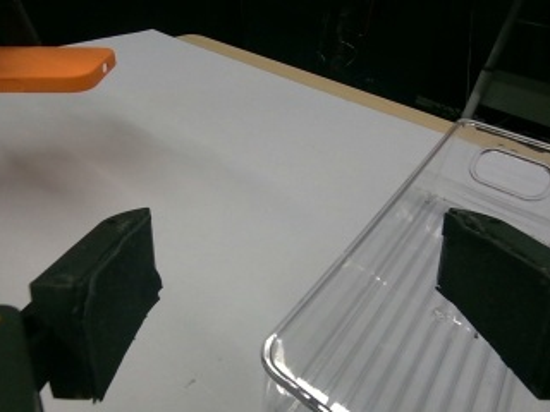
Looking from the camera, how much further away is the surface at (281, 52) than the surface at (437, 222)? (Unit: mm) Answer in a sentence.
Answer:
My estimate is 1342 millimetres.
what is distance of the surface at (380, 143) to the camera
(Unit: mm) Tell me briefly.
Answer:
Maybe 402 millimetres.
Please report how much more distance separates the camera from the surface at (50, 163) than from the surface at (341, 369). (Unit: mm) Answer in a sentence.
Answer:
That's about 120 millimetres.
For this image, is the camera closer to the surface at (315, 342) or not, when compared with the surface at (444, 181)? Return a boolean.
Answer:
true
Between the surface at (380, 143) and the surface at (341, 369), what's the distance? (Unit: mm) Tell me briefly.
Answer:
About 266 millimetres, straight-line.
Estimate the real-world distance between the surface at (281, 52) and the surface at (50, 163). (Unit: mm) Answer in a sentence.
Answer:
I'd say 1489 millimetres.
